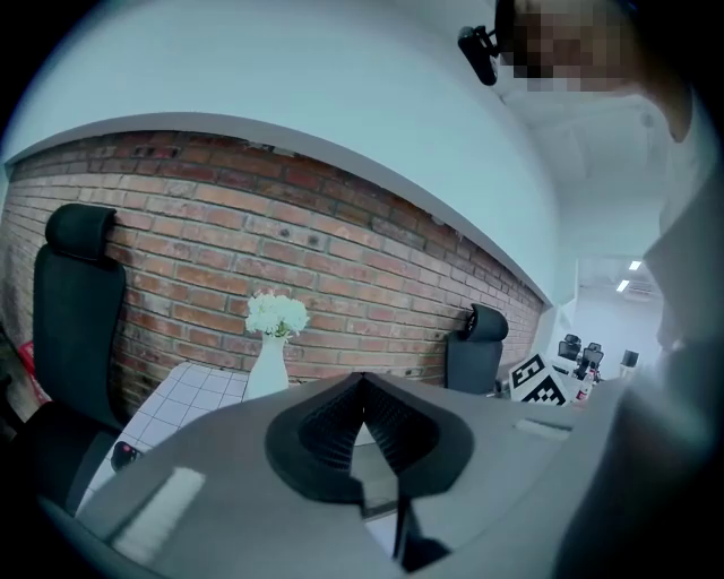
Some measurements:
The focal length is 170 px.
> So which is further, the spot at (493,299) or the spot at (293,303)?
The spot at (493,299).
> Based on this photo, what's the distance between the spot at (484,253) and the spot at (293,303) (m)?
0.948 m.
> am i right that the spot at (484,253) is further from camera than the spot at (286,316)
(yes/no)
Yes.
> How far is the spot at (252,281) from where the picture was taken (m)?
0.427 m.
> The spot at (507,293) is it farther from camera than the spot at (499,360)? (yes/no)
Yes.
